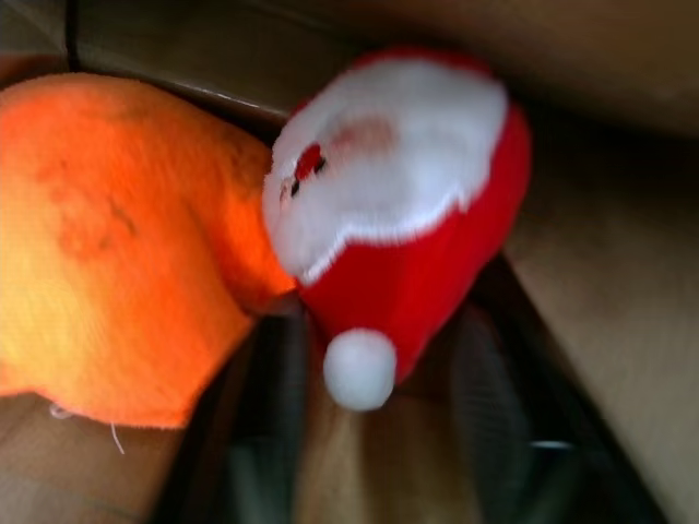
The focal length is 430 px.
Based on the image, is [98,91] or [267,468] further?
[98,91]

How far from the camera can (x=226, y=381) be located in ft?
0.234

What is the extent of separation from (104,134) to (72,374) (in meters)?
0.055

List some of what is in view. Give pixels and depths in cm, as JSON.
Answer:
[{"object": "orange plush blob", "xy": [121, 239], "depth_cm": 9.8}, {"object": "red-and-white Santa-face ball", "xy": [411, 235], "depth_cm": 7.5}]

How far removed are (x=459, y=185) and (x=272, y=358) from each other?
0.149ft

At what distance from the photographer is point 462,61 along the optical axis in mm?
92

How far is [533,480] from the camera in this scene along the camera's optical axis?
0.065 m

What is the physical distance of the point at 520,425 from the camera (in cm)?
6.5

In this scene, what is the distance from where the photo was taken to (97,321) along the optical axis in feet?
0.307

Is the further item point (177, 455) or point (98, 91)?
point (98, 91)

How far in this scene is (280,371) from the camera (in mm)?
73

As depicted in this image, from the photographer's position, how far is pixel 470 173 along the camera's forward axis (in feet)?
0.258

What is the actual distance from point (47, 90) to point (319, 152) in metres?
0.067

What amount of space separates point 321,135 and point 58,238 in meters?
0.060

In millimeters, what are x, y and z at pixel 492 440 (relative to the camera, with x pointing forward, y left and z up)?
(72, -25, -30)

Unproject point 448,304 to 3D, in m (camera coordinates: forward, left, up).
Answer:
(0.081, -0.020, -0.008)

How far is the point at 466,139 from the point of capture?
81 mm
